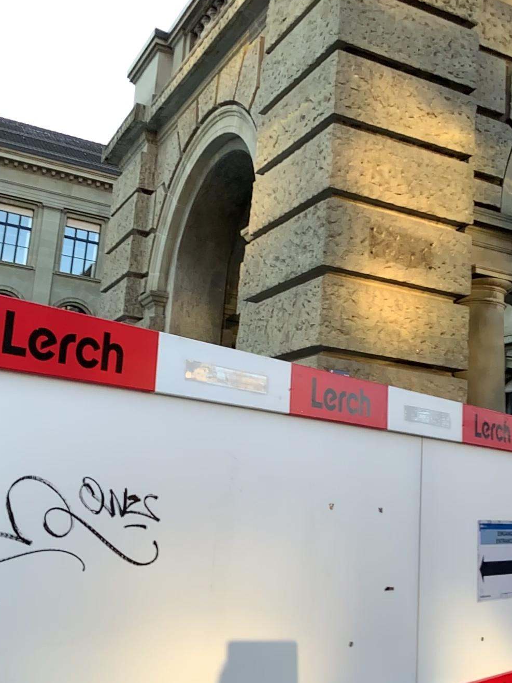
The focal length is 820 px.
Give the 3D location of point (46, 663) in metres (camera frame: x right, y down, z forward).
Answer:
(-0.43, 0.67, 1.74)

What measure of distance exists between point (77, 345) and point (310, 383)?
2.68 feet

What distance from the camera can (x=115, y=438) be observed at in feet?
6.28

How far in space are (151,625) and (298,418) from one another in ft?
2.38

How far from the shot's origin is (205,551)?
2.10 m

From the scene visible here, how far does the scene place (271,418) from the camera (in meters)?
2.30

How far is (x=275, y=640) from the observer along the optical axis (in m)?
2.27

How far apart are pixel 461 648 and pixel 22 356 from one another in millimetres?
2103

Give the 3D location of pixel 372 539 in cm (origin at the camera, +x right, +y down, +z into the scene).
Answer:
(37, 63, 263)

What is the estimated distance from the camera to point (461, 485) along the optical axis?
3099mm

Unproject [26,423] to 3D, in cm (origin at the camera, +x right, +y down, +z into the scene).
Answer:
(-48, 17, 174)

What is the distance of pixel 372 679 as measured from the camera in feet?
8.56

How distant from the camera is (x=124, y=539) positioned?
1.91m

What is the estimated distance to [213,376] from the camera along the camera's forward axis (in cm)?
215

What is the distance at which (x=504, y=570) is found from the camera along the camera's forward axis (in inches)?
131
